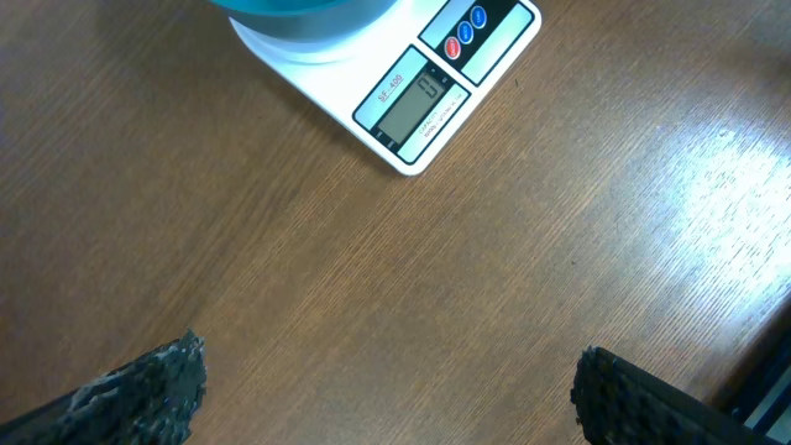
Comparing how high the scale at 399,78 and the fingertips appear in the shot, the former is higher.
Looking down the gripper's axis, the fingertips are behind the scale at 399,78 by 228 mm.
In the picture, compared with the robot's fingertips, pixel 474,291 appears higher.
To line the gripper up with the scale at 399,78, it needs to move 3 mm to the right.
